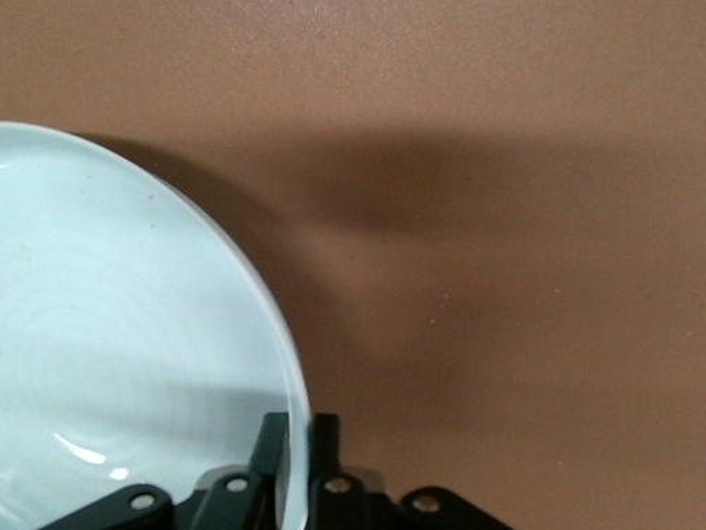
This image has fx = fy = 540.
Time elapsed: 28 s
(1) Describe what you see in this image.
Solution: A round, pale dish with a glossy surface is partly in view on the left, with its rim between the black fingers of a gripper. Behind it is a plain brown surface with soft, dark shadows across it. The rest of the view is empty apart from a few small specks.
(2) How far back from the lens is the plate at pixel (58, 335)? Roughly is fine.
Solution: 186 mm or so.
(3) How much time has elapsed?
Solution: The time elapsed is 28 seconds.
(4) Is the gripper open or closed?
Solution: Closed on the dish's rim
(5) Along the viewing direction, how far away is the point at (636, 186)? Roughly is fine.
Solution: 167 mm, roughly.
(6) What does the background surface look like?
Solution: It is a plain, smooth brown surface with a few tiny light specks.
